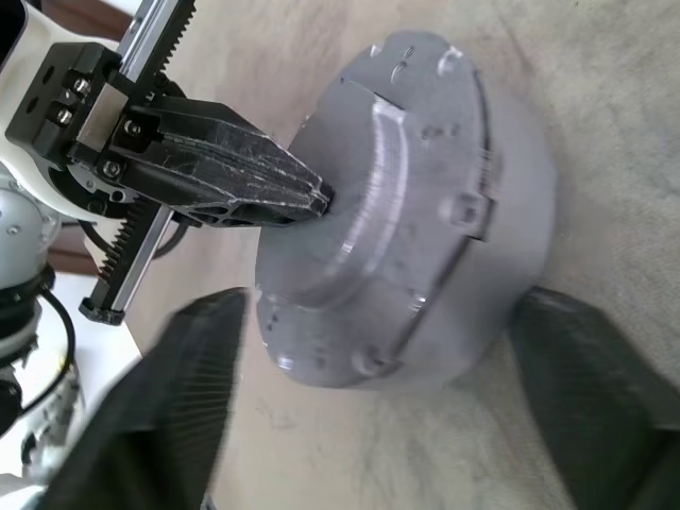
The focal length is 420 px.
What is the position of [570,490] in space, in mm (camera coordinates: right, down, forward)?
(40, 40, 71)

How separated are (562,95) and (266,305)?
9.6 cm

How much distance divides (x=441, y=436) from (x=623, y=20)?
112 millimetres

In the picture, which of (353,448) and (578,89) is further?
(353,448)

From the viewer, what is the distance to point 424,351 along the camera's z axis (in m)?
0.09

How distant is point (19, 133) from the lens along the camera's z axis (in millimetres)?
127

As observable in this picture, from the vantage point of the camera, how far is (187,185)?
0.353 feet

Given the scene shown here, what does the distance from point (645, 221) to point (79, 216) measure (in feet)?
0.55

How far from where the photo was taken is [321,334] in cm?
10.3

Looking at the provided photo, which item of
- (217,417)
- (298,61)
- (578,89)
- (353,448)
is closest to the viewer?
(217,417)

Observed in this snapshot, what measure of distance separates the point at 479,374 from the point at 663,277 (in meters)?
0.04

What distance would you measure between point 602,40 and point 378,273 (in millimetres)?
78

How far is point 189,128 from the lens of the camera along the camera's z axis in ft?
0.36

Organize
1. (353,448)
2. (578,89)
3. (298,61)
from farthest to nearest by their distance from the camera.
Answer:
(298,61) → (353,448) → (578,89)

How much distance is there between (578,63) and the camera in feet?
0.34

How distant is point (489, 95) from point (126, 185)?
0.10 meters

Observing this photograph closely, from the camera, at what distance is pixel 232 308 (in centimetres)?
8.4

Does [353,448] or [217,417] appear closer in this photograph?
[217,417]

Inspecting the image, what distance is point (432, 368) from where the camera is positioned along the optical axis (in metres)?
0.09

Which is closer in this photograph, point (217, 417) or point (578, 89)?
point (217, 417)

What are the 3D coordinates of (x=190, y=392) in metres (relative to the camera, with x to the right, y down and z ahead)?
(-0.022, 0.021, 0.064)

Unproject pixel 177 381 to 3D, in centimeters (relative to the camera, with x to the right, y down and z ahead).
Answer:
(-2.3, 1.9, 6.2)

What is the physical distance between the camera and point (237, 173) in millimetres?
103
